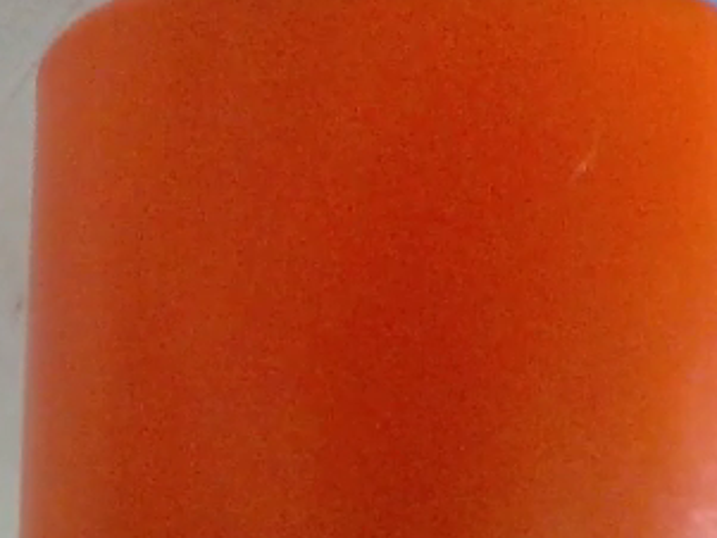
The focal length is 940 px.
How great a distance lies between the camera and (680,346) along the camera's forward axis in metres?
0.058

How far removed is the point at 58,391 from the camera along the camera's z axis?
0.063m

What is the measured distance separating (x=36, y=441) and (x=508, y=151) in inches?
1.48

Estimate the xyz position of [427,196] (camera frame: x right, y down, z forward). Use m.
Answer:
(0.004, -0.004, 0.055)

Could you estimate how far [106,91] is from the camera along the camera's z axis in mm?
62

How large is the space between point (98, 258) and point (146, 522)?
0.056ft

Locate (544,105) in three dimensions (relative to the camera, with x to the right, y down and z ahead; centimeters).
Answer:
(1.1, -1.0, 5.6)

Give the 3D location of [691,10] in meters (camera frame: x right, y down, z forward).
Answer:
(0.022, -0.017, 0.061)

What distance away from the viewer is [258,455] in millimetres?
55

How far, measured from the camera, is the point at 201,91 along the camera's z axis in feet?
0.190

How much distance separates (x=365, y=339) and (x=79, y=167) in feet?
0.077

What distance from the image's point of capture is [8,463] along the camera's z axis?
5.41 inches

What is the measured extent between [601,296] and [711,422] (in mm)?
11

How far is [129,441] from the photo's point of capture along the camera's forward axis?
0.058m

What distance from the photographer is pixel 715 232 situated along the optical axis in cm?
6.0

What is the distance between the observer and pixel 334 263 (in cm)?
5.5

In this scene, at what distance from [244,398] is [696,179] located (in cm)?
3.2

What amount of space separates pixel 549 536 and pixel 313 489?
14 mm
